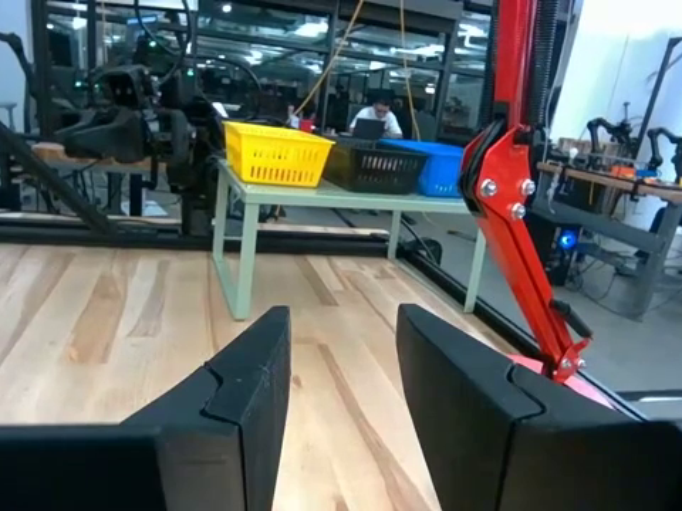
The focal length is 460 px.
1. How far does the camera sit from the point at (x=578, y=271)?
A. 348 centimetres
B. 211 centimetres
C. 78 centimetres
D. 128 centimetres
A
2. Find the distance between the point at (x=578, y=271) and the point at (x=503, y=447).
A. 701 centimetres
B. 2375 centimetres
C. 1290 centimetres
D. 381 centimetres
D
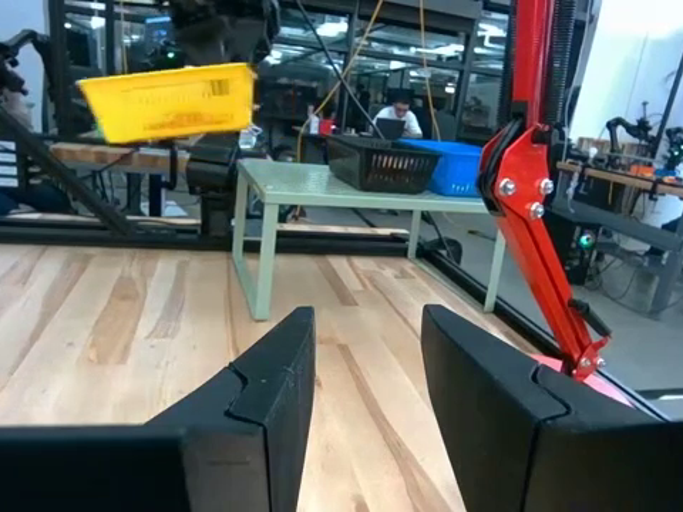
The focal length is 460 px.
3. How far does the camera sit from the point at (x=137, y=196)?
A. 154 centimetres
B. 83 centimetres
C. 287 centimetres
C
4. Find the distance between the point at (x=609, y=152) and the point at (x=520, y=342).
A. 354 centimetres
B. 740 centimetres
A
